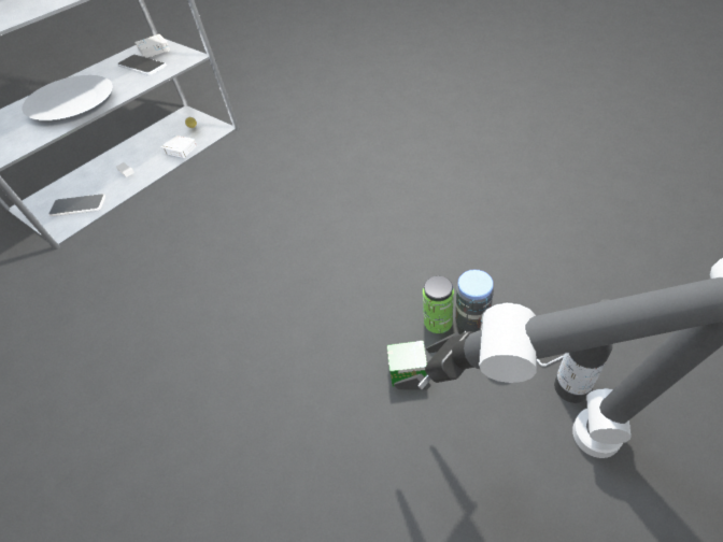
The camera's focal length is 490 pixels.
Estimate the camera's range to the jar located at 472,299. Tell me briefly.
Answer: Estimated at 1.06 m.
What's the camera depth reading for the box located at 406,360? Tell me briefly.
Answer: Around 1.05 m.
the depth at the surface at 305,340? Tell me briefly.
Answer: Depth: 1.21 m.
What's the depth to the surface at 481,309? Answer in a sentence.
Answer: It's roughly 1.08 m from the lens.
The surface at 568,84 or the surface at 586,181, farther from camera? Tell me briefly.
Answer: The surface at 568,84.
